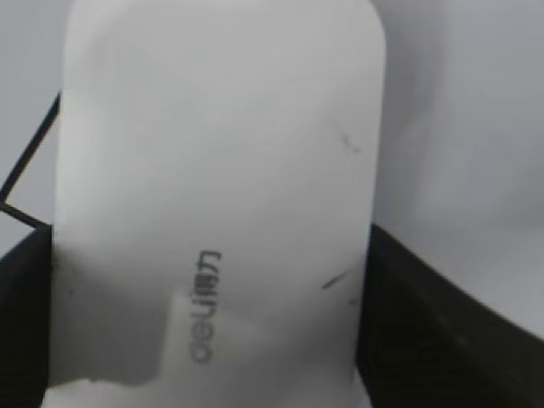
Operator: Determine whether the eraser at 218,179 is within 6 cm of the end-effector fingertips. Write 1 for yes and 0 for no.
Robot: 1
